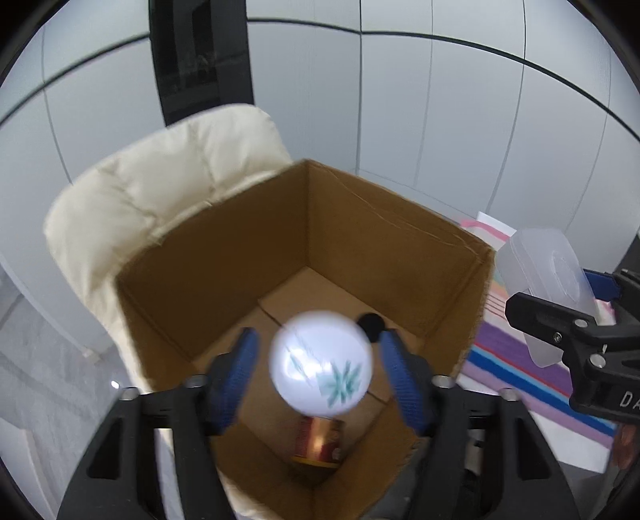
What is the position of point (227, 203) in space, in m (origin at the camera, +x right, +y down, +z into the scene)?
(-0.103, -0.076, 0.259)

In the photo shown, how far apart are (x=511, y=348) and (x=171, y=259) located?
0.498 meters

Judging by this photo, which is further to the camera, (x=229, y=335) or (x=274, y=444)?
(x=229, y=335)

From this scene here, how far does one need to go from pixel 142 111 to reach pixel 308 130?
79.8 centimetres

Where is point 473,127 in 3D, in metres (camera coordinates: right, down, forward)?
(0.760, -0.705, 0.875)

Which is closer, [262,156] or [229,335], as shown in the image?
[229,335]

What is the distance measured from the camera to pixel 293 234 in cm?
38.7

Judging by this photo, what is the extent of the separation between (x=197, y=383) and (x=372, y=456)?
161 mm

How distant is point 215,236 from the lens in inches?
10.55

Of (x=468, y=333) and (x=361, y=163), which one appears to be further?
(x=361, y=163)

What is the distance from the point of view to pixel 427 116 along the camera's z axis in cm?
101.5

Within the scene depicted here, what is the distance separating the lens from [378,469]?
11.6 cm

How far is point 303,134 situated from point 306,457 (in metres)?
1.233

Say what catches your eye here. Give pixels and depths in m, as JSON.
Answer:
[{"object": "can", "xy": [318, 442], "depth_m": 0.223}, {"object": "blurry white ball", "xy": [320, 362], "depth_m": 0.101}, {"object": "cream chair", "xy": [160, 176], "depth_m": 0.344}, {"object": "cardboard box", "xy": [224, 248], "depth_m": 0.288}]

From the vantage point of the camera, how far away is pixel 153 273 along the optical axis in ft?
0.712

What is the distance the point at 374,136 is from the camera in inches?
51.98

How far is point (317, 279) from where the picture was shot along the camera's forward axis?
0.455 m

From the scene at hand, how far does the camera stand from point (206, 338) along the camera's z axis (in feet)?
1.102
